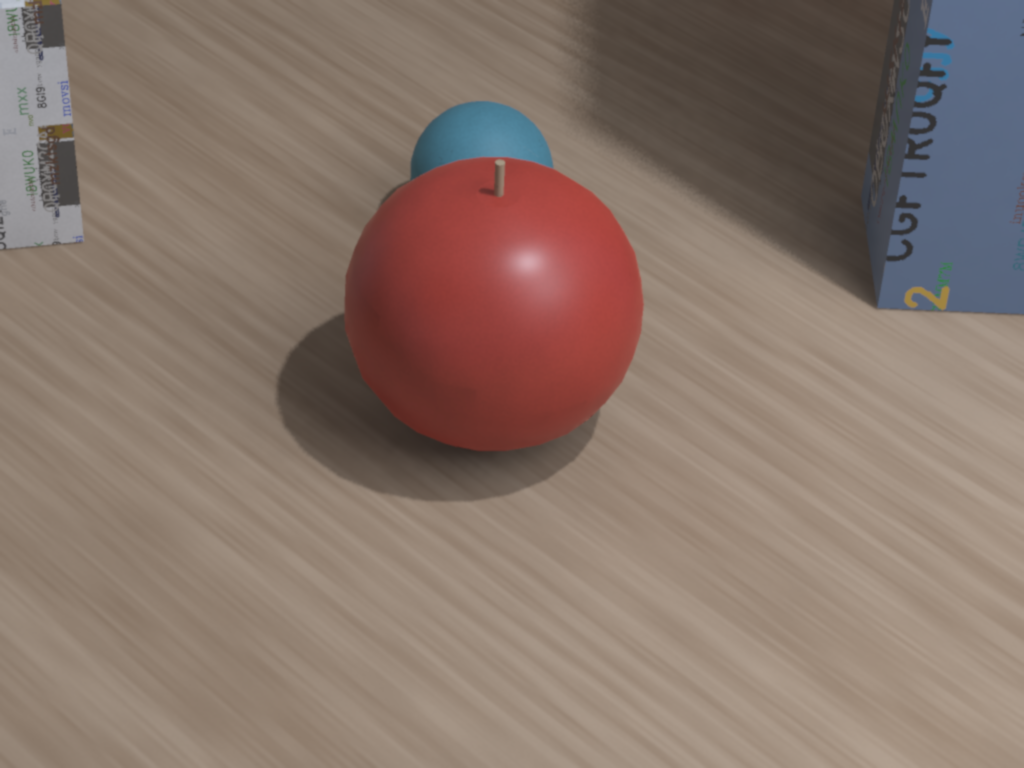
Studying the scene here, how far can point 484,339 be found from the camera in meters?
0.63

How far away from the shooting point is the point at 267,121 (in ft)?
2.58

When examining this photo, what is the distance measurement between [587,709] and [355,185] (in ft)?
0.72

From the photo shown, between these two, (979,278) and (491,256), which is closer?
(491,256)

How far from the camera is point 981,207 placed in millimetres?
703

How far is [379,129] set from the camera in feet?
2.58

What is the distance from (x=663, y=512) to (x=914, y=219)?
0.12m

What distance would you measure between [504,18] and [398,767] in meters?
0.33

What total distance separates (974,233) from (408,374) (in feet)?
0.59

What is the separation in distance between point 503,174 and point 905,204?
0.434 feet

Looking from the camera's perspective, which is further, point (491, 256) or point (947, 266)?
point (947, 266)

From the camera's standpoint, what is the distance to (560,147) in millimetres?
784

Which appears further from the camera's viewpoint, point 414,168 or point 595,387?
point 414,168

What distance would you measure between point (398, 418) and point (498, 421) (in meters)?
0.04

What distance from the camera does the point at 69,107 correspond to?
2.313ft

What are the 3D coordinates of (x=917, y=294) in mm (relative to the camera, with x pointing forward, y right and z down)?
(725, 119, -26)

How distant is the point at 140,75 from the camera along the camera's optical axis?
2.638 ft

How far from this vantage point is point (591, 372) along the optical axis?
64.1cm

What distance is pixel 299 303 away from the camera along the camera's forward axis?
721mm

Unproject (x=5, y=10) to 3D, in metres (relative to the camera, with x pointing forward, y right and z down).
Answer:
(0.680, -0.139, -0.103)

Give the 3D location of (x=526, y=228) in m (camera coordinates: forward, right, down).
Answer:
(0.634, 0.004, -0.040)
